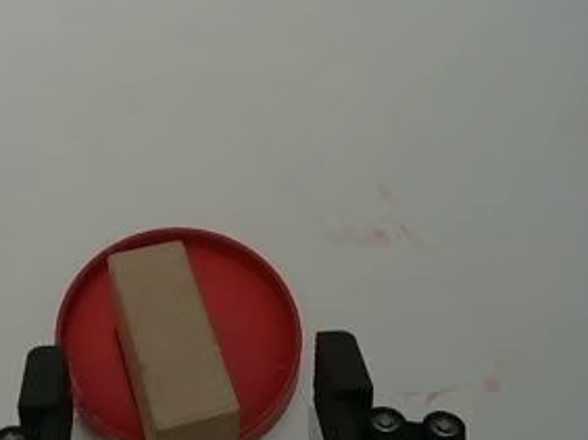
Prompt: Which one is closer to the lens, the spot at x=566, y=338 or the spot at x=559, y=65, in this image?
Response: spot at x=566, y=338

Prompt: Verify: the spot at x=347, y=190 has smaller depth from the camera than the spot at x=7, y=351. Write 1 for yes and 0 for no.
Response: 0

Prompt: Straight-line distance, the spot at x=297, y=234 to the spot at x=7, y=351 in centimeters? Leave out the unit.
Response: 9

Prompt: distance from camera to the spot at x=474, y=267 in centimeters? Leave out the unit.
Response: 25

